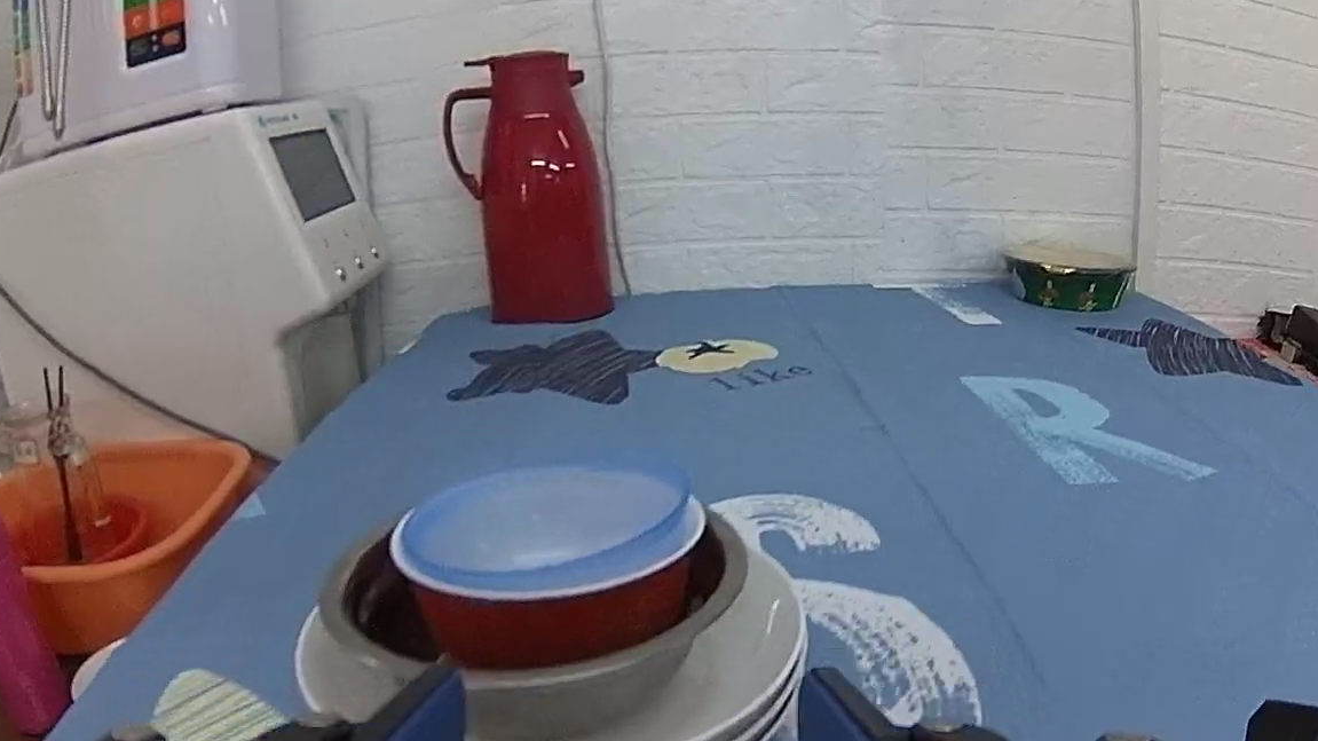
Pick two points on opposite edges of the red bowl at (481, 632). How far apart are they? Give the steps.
Real size: about 8.1 cm
Edge pixels: (429, 630), (686, 599)
Size in pixels = sqrt((686 - 429)^2 + (630 - 599)^2) = 259 px
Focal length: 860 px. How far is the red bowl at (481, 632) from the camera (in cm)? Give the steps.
Distance from the camera = focal length * real size / size in pixels = 860 * 8.1 / 259 = 26.9 cm
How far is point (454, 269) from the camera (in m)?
0.981
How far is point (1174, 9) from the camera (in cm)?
82.1
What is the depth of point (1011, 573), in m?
0.380
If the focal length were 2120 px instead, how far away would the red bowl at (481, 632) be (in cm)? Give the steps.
Distance from the camera = focal length * real size / size in pixels = 2120 * 8.1 / 259 = 66.3 cm
